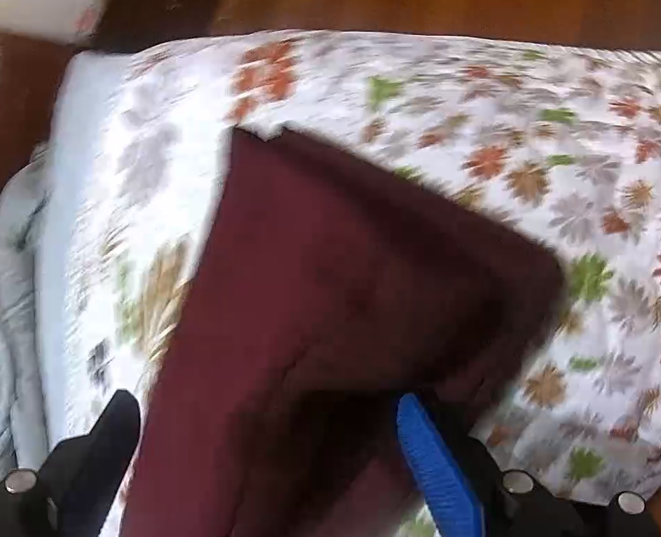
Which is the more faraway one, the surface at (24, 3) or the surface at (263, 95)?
surface at (24, 3)
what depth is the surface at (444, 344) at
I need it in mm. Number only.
128
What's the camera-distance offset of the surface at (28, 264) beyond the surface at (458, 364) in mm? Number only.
1114
